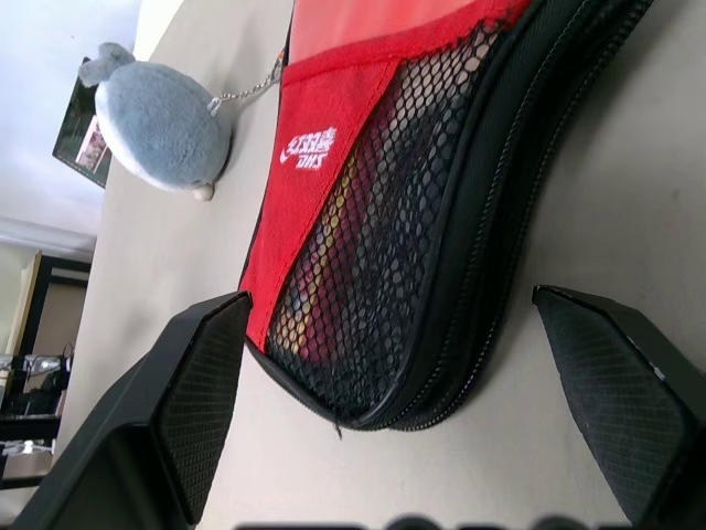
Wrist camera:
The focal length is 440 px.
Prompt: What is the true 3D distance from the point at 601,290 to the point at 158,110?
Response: ~26cm

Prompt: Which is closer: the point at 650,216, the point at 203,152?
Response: the point at 650,216

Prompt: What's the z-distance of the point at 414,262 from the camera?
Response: ~11cm

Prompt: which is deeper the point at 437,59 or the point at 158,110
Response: the point at 158,110

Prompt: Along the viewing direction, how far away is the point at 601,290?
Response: ~9cm

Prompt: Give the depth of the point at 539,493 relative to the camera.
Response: ~9cm

